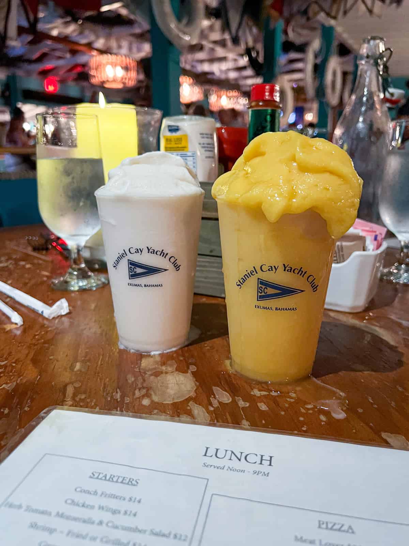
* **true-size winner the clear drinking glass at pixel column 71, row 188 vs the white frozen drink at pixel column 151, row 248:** The clear drinking glass
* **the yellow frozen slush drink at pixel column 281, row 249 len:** 158 mm
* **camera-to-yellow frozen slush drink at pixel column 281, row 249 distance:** 341 mm
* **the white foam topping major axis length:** 70 mm
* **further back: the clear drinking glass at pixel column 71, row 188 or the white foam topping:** The clear drinking glass
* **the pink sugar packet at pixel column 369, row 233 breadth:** 32 mm
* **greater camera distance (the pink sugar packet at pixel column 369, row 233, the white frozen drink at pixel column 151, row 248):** The pink sugar packet
